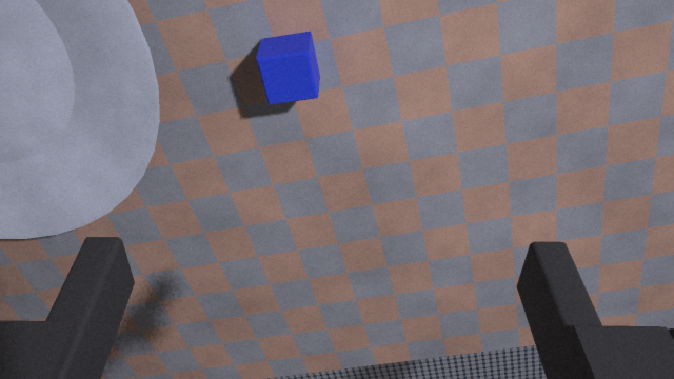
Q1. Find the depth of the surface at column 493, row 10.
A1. roughly 0.327 m

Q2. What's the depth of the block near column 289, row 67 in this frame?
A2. roughly 0.319 m

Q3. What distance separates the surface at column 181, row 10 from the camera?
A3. roughly 0.330 m

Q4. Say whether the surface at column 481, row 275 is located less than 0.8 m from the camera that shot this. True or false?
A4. true

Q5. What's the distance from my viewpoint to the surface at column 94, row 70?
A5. roughly 0.345 m

